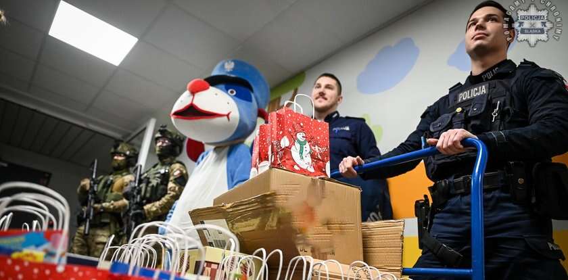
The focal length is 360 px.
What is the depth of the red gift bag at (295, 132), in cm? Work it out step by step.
Edges: (296, 96), (296, 172)
Real size ≈ 21.3 cm
Apparent size = 172 - 96 = 76 px
Depth = focal length * real size / apparent size = 360 * 21.3 / 76 = 100.9 cm
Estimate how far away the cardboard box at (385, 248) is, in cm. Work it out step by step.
Edges: (398, 220), (398, 277)
Real size ≈ 15.1 cm
Apparent size = 277 - 220 = 57 px
Depth = focal length * real size / apparent size = 360 * 15.1 / 57 = 95.4 cm
